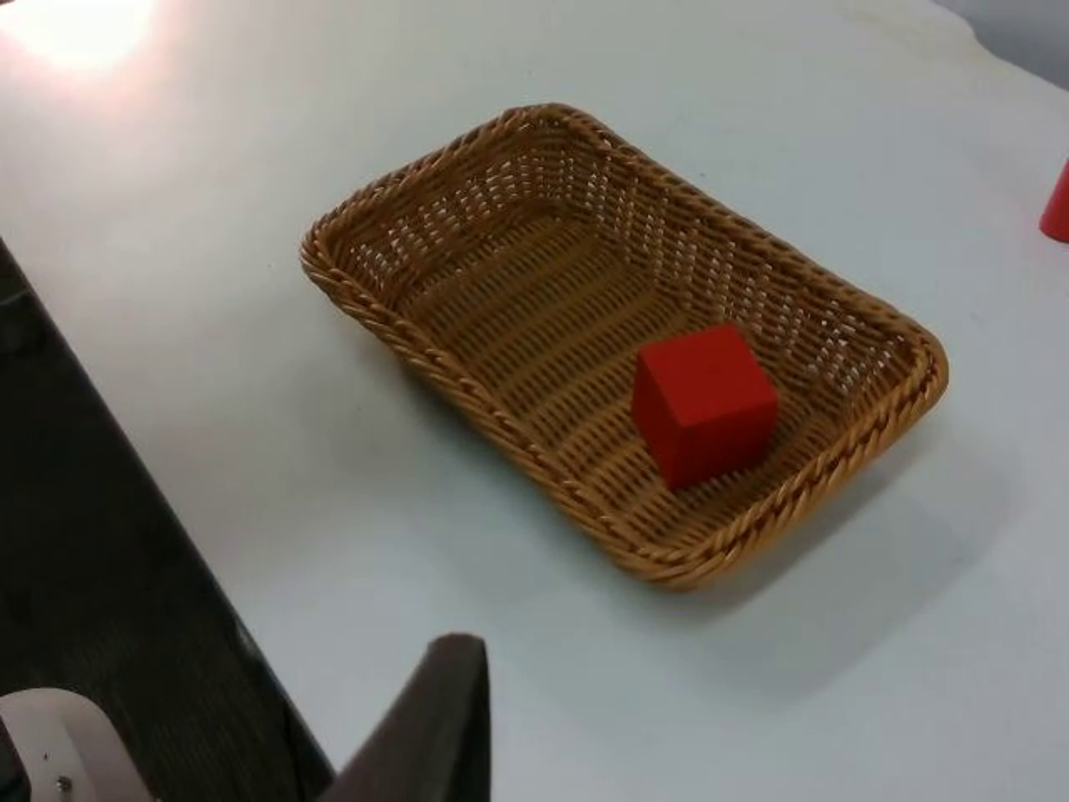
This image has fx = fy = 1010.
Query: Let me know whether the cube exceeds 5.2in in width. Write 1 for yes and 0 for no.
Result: 0
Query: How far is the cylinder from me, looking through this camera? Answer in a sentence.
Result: The z-distance from the camera to the cylinder is 24.1in.
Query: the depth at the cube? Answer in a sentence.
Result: Relative to the camera, the cube sits at a depth of 17.6in.
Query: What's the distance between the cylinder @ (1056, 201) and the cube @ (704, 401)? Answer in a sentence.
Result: The vector from the cylinder to the cube has a length of 12.4in.
